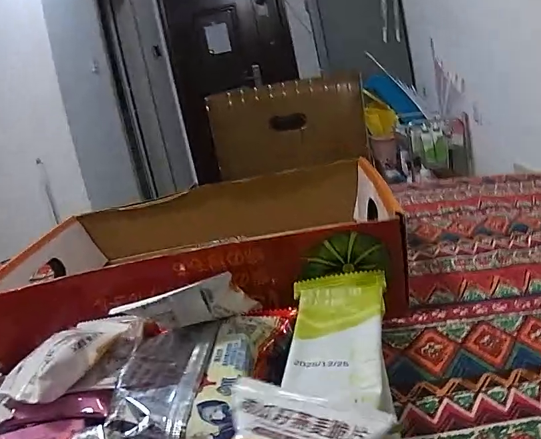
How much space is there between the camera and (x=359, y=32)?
2.92 meters

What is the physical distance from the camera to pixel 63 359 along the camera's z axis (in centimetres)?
25.6

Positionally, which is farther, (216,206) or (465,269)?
(216,206)

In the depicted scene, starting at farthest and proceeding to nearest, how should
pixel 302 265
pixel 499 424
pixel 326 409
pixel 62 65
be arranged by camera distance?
pixel 62 65 > pixel 302 265 > pixel 499 424 > pixel 326 409

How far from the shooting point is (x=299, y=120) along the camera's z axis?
1272mm

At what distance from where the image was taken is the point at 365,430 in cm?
15.4

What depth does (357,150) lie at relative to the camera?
1231 millimetres

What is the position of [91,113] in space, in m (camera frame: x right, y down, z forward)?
(-1.154, -0.743, 3.076)

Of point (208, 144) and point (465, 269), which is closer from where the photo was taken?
point (465, 269)

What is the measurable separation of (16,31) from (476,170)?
8.571 ft

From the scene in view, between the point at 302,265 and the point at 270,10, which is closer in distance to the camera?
the point at 302,265

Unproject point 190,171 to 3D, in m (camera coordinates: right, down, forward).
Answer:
(-0.807, -0.500, 5.005)

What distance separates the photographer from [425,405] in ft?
0.75

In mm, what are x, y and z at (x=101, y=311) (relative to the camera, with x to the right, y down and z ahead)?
(-118, 61, 329)

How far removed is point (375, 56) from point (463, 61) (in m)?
1.17

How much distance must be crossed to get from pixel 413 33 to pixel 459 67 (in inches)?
36.55

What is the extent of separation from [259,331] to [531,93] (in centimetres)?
130.9

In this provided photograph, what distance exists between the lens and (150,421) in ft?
0.63

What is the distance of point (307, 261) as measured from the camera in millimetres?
310

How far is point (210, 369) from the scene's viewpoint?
8.72 inches

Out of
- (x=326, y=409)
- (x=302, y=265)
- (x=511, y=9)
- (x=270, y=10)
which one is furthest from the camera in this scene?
(x=270, y=10)

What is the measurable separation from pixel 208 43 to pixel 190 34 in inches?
8.12

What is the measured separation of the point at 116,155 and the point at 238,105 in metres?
2.32
